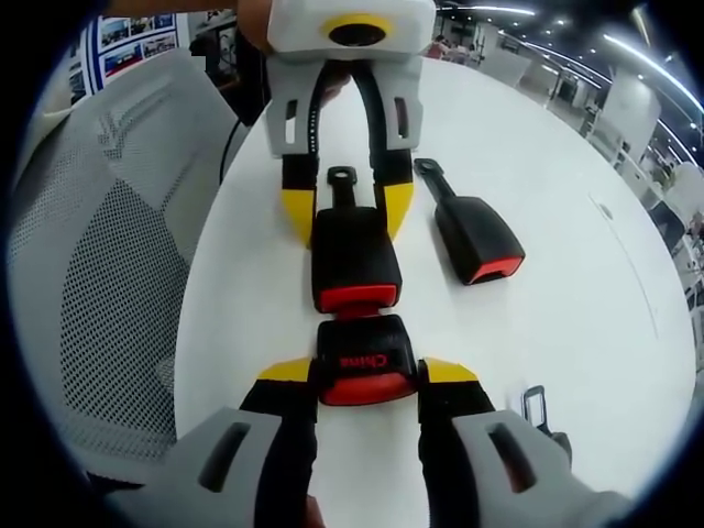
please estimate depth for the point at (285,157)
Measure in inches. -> roughly 5.1 in
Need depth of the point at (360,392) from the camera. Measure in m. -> roughly 0.102 m
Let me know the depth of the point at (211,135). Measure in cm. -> roughly 26.4 cm
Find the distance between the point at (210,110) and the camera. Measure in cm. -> roughly 24.1 cm
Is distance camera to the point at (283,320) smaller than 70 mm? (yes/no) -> no
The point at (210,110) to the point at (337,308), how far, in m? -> roughly 0.346 m
